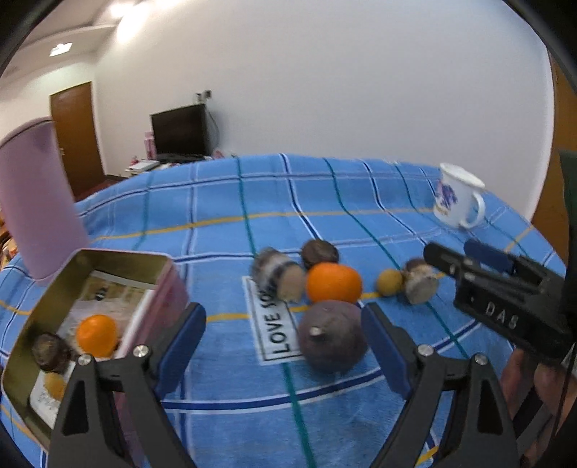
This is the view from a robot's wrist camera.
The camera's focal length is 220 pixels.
viewer distance to the point at (132, 243): 26 centimetres
camera range to the point at (251, 123): 140 centimetres
depth at the point at (236, 139): 152 centimetres
the point at (217, 258) depth value: 24 centimetres
far object the point at (284, 388) vs the point at (198, 89): The point at (198, 89)
depth of the point at (223, 149): 162 centimetres
